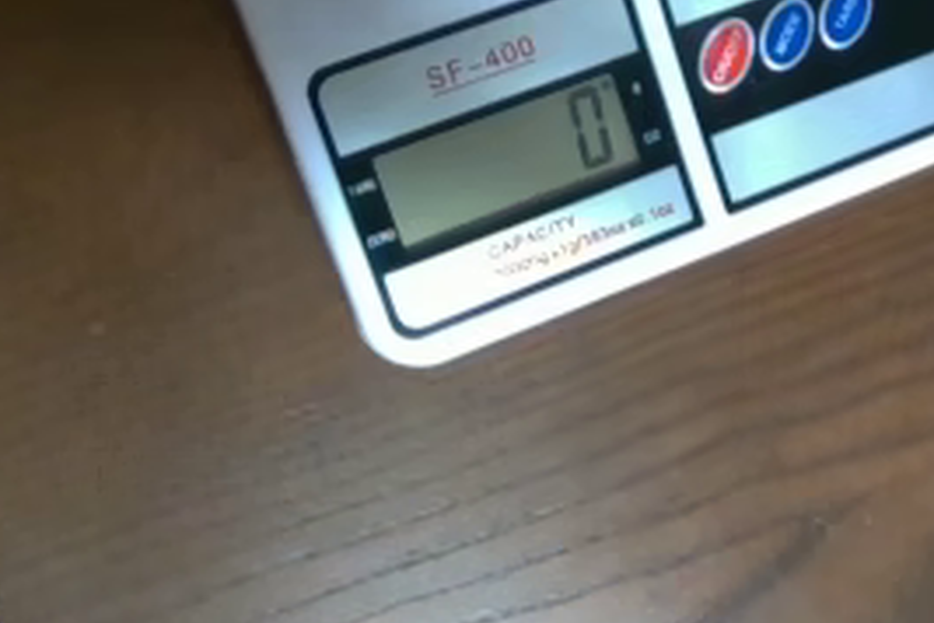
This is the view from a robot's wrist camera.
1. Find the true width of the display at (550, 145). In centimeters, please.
roughly 1.9 cm
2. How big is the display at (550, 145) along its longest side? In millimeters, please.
Around 50 mm, longest side.
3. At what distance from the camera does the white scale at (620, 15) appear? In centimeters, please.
Looks like 22.8 cm.
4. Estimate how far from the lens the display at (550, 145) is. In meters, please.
I'd estimate 0.227 m.
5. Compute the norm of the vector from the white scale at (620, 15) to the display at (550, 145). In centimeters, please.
Approximately 3.0 cm.
